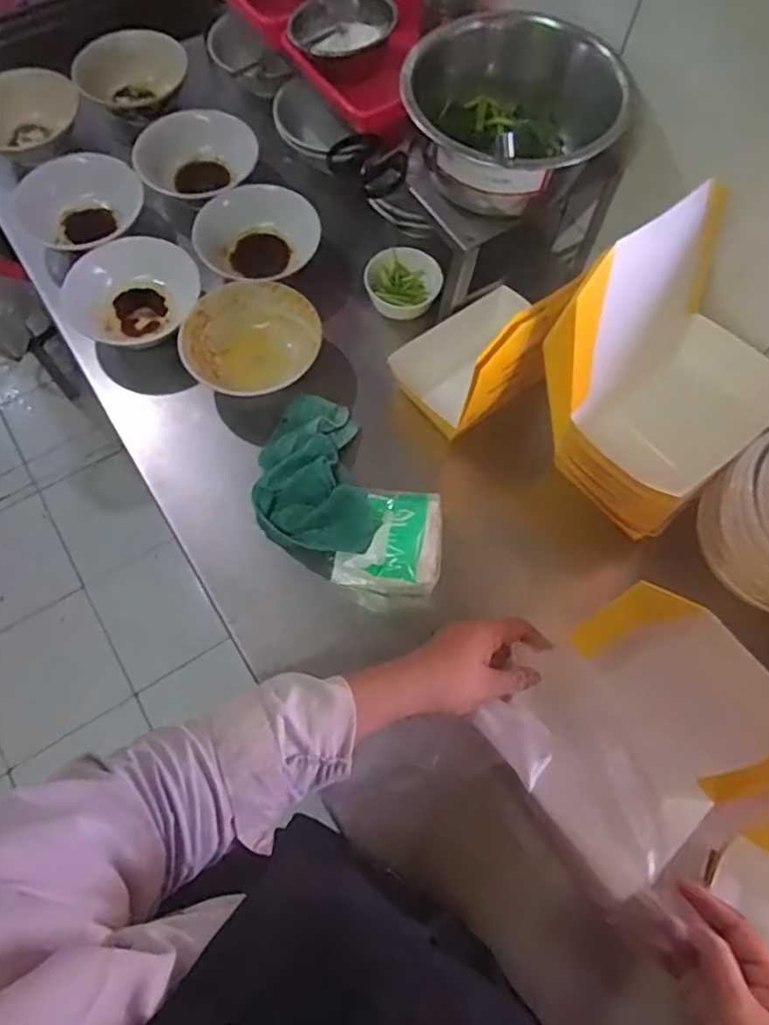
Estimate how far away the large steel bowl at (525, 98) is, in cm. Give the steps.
Endpoints: (400, 95), (633, 95)
Physical span: about 22.5 cm
Apparent span = 633 - 400 = 233 px
Focal length: about 630 px
Depth = focal length * physical span / apparent span = 630 * 22.5 / 233 = 60.8 cm
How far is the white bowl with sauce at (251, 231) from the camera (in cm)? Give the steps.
Endpoints: (191, 233), (322, 233)
Physical span: about 16.1 cm
Apparent span = 322 - 191 = 131 px
Depth = focal length * physical span / apparent span = 630 * 16.1 / 131 = 77.4 cm
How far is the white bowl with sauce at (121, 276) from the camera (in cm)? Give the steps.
Endpoints: (59, 291), (201, 291)
Physical span: about 17.6 cm
Apparent span = 201 - 59 = 142 px
Depth = focal length * physical span / apparent span = 630 * 17.6 / 142 = 78.1 cm
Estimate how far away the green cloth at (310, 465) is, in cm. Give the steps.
Endpoints: (315, 395), (315, 553)
Physical span: about 16.5 cm
Apparent span = 553 - 395 = 158 px
Depth = focal length * physical span / apparent span = 630 * 16.5 / 158 = 65.8 cm
